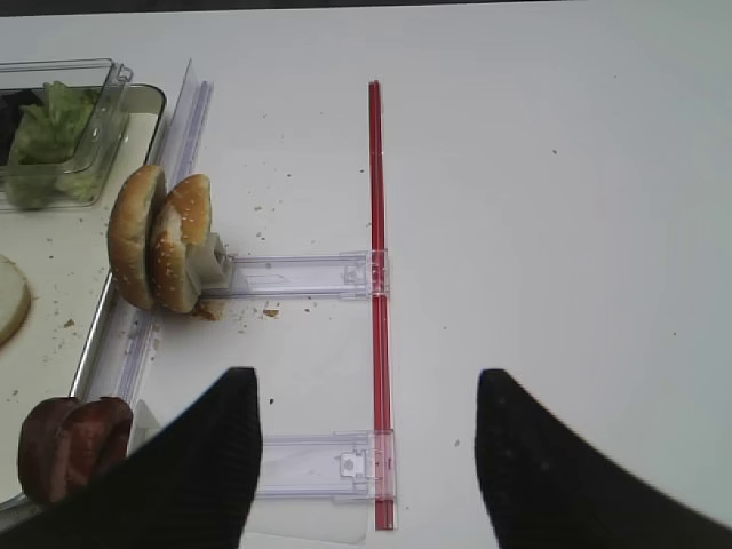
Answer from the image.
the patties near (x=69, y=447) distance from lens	27.2 cm
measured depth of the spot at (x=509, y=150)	48.7 cm
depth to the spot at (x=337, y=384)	35.9 cm
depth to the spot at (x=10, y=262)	41.1 cm
